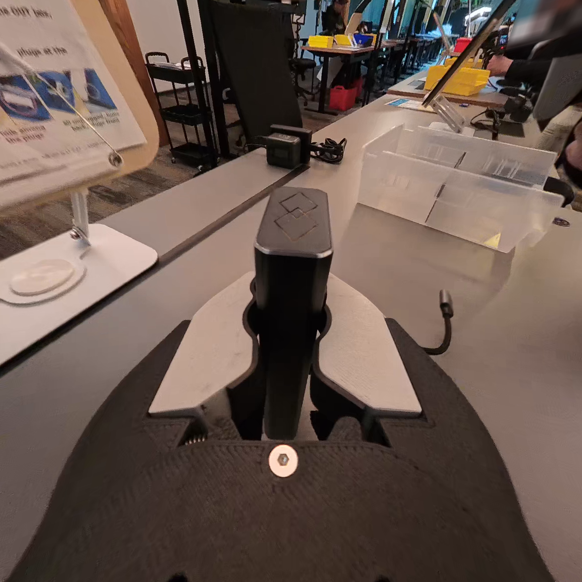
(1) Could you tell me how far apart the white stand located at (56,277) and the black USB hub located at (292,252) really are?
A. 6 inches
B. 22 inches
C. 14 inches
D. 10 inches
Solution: C
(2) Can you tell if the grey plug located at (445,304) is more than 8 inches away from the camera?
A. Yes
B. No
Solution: A
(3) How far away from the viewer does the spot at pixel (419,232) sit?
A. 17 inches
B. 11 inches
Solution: A
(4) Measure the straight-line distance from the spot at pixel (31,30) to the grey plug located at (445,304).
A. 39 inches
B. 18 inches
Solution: B
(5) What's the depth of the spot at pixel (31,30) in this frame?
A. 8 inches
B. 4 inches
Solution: A
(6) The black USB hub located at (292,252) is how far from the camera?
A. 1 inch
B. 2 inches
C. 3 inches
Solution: C
